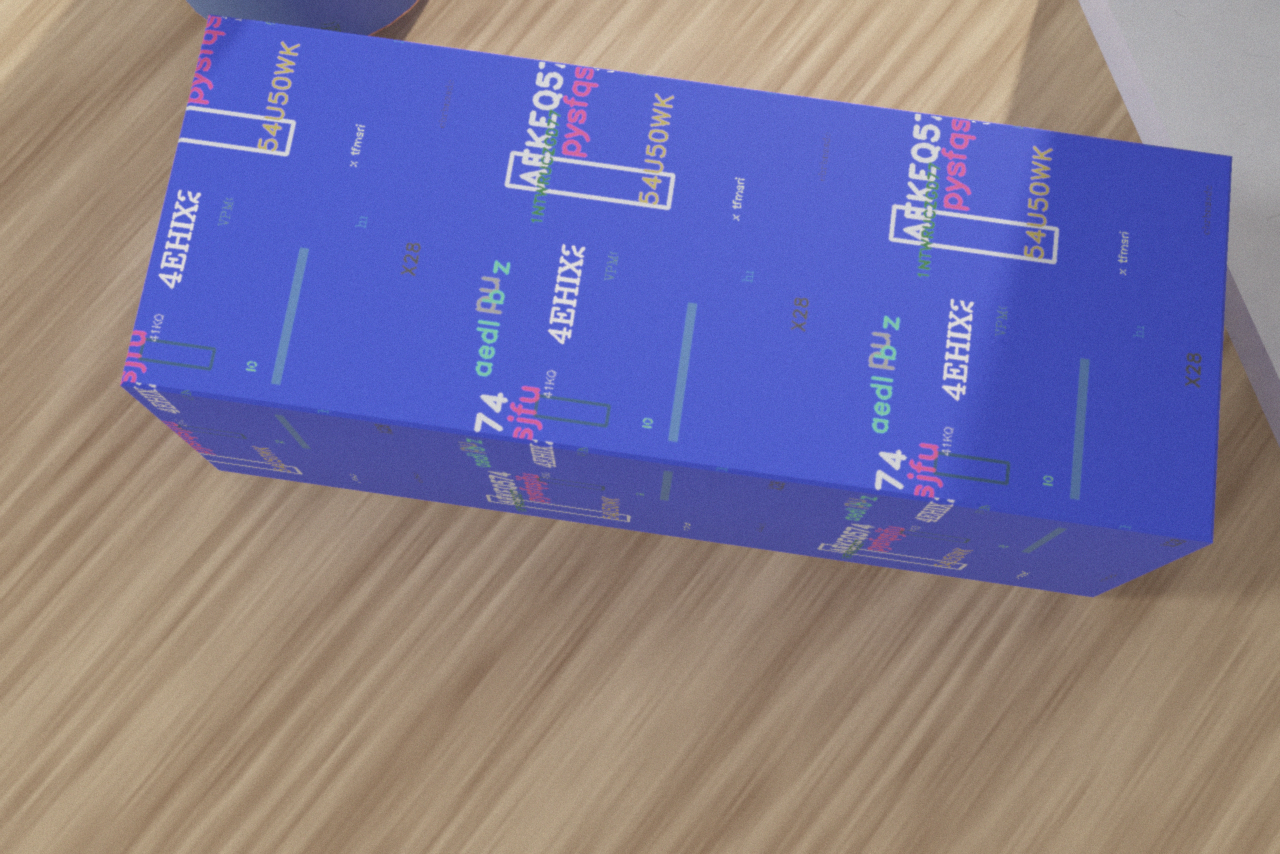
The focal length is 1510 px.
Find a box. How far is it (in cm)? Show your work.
Position in the image: (690, 309)
Edge pixels: (155, 237), (1220, 384)
Apparent size = sqrt((1220 - 155)^2 + (384 - 237)^2) = 1075 px
Real size: about 20.1 cm
Depth = focal length * real size / apparent size = 1510 * 20.1 / 1075 = 28.2 cm
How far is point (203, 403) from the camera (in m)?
0.28
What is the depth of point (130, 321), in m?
0.36
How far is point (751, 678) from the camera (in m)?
0.34
